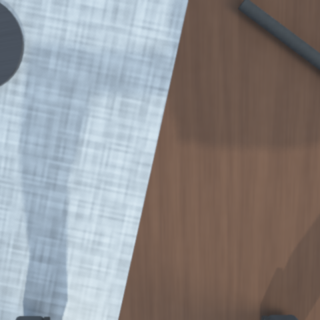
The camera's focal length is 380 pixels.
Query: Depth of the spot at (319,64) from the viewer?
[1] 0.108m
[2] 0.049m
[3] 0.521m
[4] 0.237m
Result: 1
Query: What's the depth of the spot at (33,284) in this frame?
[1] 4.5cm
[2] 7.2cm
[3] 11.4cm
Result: 3
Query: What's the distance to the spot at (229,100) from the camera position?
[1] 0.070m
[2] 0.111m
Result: 2
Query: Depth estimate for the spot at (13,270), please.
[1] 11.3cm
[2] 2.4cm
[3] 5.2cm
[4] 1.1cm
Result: 1
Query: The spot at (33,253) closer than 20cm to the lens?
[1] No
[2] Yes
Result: 2
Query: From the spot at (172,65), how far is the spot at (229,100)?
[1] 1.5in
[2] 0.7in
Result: 2
